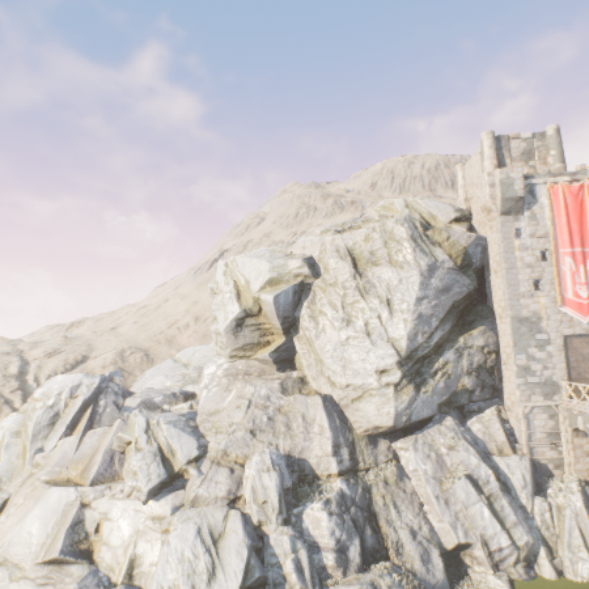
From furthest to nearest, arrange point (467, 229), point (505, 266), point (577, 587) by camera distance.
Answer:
point (467, 229), point (505, 266), point (577, 587)

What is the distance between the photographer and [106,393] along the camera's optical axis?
2914 centimetres

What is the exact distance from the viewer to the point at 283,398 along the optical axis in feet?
91.8

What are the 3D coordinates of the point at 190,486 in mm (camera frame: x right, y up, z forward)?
(-6008, -11040, 23162)

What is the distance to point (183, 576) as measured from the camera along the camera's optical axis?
18361 millimetres

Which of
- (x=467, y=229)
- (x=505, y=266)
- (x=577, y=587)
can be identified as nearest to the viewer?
(x=577, y=587)

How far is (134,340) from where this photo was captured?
55155 millimetres

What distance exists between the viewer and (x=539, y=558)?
22011 mm

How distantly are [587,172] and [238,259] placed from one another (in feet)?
80.3

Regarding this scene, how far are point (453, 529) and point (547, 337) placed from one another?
42.4ft

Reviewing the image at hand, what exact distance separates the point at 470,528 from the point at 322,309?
15.4 metres

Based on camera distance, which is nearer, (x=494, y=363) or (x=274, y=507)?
(x=274, y=507)

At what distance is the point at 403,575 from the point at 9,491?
2332 cm

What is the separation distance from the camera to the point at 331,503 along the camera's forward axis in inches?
873

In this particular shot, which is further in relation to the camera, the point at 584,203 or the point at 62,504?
the point at 584,203

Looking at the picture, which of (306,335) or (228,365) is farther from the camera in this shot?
(228,365)

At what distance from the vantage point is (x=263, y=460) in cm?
2303

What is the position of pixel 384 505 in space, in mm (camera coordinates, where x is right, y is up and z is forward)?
(5002, -11987, 23245)

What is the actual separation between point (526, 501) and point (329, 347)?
14162mm

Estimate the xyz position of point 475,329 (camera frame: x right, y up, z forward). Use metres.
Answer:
(11.99, -2.41, 28.40)

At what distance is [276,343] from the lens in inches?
1218

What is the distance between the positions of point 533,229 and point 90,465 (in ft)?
103

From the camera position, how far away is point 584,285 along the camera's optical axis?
2667 cm
